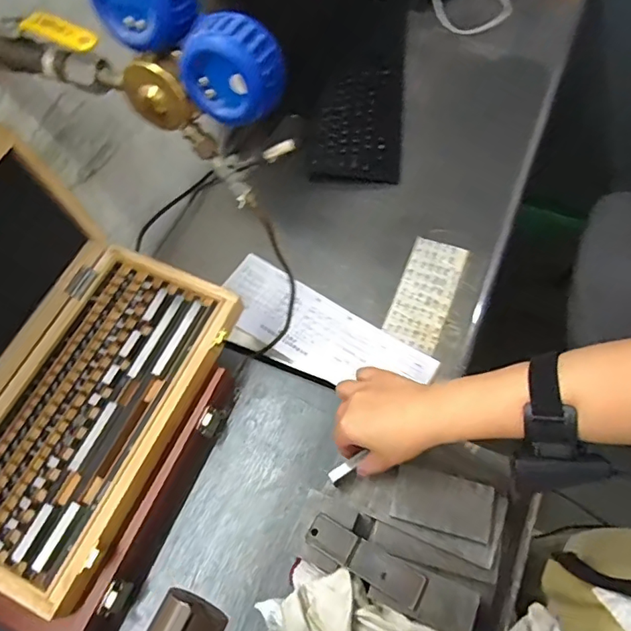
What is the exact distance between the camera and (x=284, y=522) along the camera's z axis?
21.04 inches

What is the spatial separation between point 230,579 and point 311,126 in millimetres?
658

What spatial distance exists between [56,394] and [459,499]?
412 mm

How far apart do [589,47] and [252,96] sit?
1.285 metres

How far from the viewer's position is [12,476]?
1.606 ft

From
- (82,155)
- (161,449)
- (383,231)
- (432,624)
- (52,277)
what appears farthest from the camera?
(383,231)

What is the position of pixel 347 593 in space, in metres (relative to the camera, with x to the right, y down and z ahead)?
(0.028, 0.240, 0.440)

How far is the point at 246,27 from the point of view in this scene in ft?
1.083

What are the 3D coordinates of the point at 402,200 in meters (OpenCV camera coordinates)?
(0.134, -0.176, 0.780)

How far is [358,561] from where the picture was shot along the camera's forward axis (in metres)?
0.449

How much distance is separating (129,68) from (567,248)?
3.750 feet

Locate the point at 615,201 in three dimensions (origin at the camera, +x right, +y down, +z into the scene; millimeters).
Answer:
(623, -236, 1060)

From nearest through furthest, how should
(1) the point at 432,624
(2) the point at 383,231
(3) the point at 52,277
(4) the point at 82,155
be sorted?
(1) the point at 432,624 → (4) the point at 82,155 → (3) the point at 52,277 → (2) the point at 383,231

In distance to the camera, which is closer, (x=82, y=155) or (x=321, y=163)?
(x=82, y=155)

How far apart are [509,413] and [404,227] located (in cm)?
43.5

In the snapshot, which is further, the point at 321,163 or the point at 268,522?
the point at 321,163

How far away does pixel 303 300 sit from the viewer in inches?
27.36

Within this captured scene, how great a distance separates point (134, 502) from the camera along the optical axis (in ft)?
1.604

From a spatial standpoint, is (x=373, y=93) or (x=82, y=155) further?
(x=373, y=93)

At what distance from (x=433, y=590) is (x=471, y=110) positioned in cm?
107.1

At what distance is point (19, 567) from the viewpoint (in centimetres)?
45.1

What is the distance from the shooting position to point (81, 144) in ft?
1.912

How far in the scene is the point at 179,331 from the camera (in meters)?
0.550
